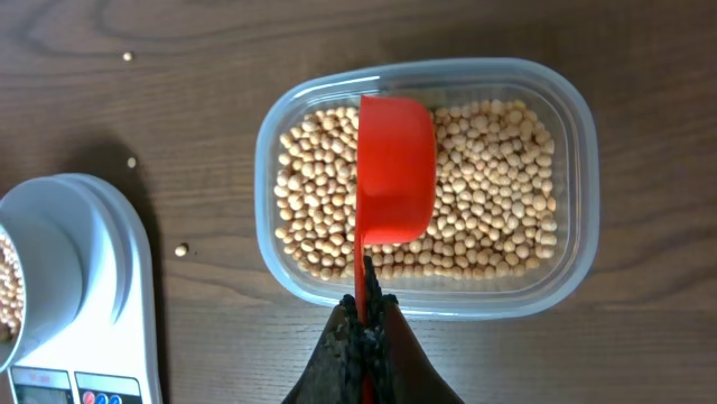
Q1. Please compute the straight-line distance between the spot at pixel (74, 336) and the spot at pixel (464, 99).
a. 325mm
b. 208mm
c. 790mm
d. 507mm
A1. a

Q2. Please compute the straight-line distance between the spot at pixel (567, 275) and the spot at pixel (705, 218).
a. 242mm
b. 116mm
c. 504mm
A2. b

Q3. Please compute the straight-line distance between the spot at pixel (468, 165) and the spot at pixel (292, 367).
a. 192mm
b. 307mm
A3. a

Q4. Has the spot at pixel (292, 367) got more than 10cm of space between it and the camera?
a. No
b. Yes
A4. b

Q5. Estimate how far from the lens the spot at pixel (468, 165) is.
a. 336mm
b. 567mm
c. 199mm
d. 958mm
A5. c

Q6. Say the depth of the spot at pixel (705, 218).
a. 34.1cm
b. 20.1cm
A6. b

